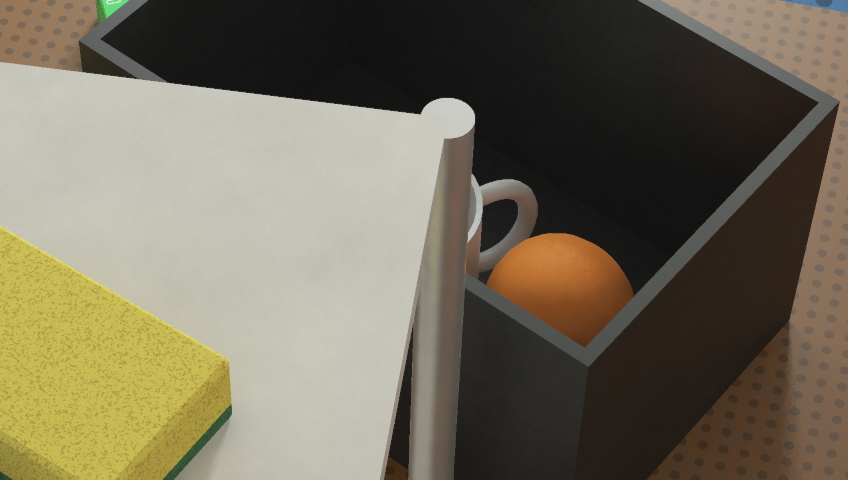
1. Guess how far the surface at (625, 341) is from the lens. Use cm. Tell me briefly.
Maybe 108.0 cm.
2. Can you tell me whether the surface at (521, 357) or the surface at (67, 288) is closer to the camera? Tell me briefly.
The surface at (67, 288), it seems.
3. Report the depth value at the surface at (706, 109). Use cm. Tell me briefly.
Looks like 121.3 cm.
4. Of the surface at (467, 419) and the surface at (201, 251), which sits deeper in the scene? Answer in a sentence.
The farther one is the surface at (467, 419).
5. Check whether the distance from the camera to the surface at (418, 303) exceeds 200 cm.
Nope.
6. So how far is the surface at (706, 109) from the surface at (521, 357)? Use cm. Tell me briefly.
Just about 19.7 cm.
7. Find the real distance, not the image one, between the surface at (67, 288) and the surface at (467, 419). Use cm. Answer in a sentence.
I get 33.9 cm.
